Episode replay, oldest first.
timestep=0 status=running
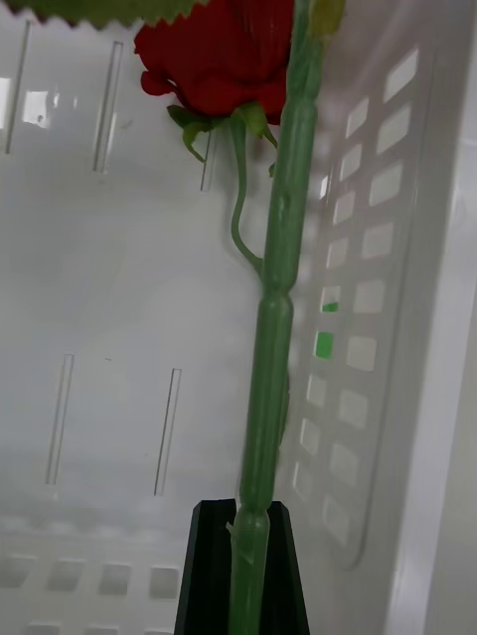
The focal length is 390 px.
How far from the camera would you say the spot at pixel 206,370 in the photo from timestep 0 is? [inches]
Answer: 8.9 in
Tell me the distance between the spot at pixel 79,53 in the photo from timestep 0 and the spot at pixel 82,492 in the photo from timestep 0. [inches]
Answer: 9.8 in
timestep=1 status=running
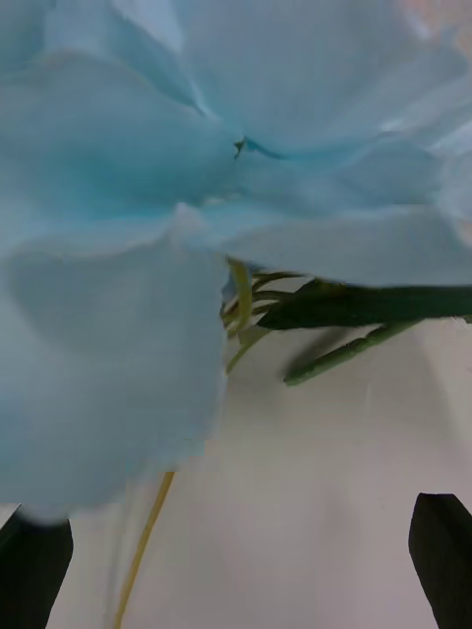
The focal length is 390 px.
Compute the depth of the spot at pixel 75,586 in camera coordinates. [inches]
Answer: 6.5 in
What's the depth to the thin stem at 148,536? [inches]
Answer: 6.2 in
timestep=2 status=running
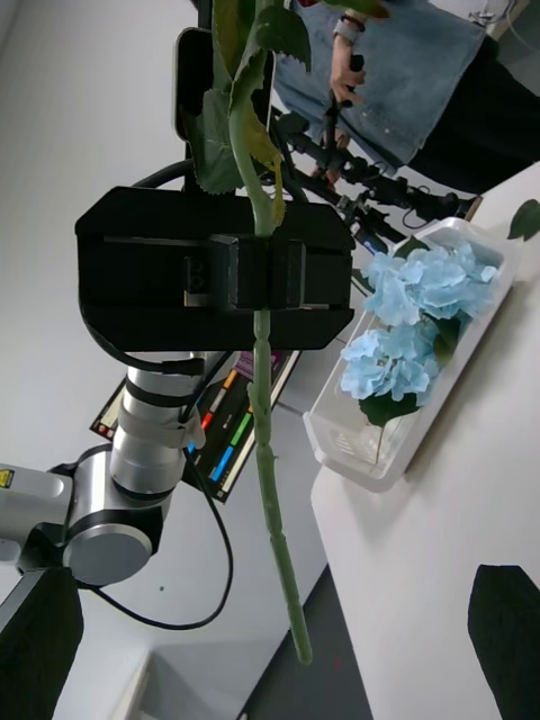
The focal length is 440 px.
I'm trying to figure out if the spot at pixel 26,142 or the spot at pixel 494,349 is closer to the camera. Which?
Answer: the spot at pixel 494,349
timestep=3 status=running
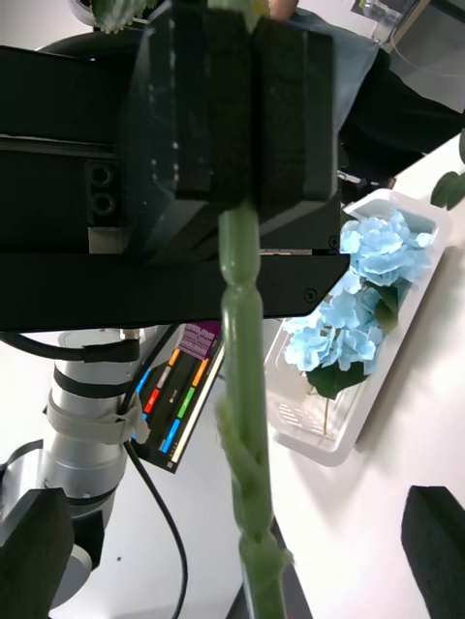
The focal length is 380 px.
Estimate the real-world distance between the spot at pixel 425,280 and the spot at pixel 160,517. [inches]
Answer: 95.6 in
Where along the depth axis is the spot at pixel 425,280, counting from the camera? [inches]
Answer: 19.0 in
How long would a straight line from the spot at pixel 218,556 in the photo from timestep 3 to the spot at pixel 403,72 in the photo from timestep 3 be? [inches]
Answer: 127.2 in
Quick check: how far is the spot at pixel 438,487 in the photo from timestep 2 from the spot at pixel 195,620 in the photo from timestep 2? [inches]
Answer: 102.7 in
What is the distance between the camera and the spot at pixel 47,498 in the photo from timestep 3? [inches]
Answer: 3.7 in
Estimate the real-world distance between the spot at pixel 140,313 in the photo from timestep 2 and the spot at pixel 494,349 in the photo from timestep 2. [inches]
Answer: 19.7 in
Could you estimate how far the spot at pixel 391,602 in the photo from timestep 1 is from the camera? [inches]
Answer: 6.2 in
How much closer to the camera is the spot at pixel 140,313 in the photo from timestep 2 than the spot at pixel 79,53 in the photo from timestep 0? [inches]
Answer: 1.6 in
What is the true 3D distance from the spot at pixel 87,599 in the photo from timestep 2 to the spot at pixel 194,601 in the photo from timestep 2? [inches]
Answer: 24.8 in
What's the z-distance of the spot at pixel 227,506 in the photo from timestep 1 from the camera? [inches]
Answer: 6.1 in
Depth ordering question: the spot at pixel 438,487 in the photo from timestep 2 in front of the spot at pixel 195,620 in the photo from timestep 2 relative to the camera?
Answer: yes
